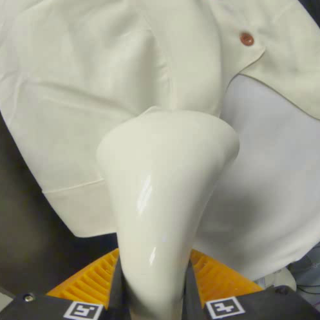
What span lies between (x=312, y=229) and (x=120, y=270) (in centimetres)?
24.4

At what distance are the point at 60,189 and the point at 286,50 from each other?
0.267 m

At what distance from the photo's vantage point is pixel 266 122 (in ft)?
0.560

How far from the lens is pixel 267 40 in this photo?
0.485 ft

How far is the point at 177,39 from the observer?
142mm

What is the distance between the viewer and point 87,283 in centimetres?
8.3

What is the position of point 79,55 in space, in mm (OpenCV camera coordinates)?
(-64, -97, 140)

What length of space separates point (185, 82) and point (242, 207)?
0.140 meters

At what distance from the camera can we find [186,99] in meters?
0.153

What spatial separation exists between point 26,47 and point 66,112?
0.085 metres

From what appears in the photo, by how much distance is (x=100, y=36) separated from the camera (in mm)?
139

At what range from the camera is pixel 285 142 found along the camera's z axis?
0.590 ft

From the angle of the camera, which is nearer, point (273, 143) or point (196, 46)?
point (196, 46)

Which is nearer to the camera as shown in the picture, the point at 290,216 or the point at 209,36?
the point at 209,36

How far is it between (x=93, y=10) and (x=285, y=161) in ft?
0.795

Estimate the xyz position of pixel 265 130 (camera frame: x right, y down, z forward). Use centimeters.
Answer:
(9.6, -3.1, 17.3)

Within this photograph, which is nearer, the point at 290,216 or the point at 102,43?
the point at 102,43

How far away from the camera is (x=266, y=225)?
195 millimetres

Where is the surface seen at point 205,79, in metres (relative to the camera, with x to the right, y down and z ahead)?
(0.035, -0.071, 0.148)

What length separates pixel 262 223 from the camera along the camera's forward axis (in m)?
0.194

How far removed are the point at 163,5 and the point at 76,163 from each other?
0.174m
